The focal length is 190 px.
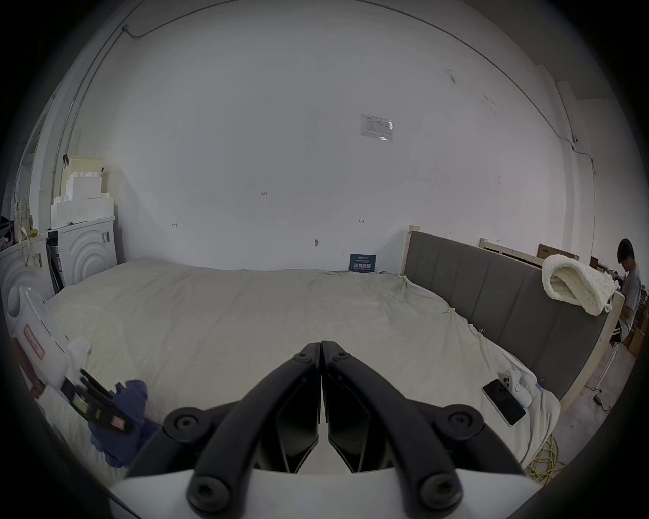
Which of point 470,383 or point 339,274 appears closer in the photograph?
point 470,383

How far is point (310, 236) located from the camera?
116.9 centimetres

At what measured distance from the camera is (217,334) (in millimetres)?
496

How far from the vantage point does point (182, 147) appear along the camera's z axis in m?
0.906

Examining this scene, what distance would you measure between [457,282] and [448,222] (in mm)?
776

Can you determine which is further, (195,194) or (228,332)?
(195,194)

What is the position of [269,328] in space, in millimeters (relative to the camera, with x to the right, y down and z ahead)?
(-174, 216, 570)

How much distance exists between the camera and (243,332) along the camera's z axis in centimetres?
52.6

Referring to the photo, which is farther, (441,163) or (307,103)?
(441,163)

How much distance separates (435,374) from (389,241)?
0.956m

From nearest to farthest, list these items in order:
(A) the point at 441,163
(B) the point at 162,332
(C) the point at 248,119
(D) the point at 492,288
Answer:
(B) the point at 162,332
(D) the point at 492,288
(C) the point at 248,119
(A) the point at 441,163

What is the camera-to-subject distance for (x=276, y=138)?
0.988 metres

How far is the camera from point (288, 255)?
1.182 m

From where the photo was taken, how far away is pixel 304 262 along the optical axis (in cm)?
120.5

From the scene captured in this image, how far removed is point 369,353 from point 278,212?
0.921 meters

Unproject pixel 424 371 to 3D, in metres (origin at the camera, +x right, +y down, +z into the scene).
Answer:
(0.263, 0.293, 0.408)

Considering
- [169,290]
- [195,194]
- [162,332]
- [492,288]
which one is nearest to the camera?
[162,332]

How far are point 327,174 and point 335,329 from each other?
34.98 inches

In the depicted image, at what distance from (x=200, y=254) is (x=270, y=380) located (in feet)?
4.327

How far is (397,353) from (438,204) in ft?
3.811

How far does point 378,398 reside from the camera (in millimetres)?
55

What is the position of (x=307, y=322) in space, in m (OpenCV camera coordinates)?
(-0.060, 0.210, 0.622)

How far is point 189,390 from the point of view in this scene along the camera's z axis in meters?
0.289
